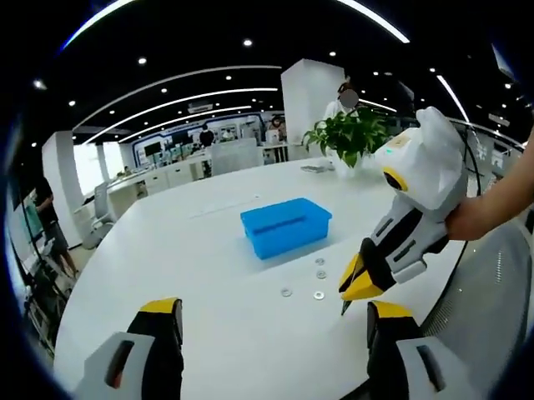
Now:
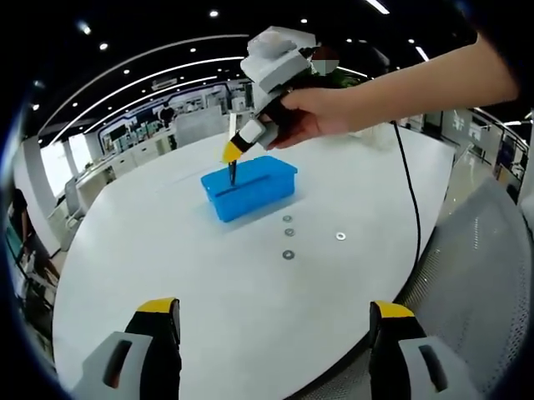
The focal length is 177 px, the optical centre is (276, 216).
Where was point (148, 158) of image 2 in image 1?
[182, 180]
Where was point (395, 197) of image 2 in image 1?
hidden
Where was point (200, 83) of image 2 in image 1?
[235, 112]
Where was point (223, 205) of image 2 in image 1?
[260, 242]
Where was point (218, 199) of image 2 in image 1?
[256, 236]
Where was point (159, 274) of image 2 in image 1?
[192, 299]
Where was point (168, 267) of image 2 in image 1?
[201, 294]
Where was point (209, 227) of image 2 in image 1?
[244, 262]
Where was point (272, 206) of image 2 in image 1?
[306, 248]
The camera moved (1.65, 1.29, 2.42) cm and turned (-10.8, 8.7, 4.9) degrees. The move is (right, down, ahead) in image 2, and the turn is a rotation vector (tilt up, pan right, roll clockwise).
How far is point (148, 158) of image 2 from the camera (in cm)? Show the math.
Same point in image 1: (182, 180)
Lens distortion: too large to triangulate
Estimated depth ≈ 190.1 cm
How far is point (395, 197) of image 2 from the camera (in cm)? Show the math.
Same point in image 1: hidden, so can't triangulate
Estimated depth ≈ 32.3 cm
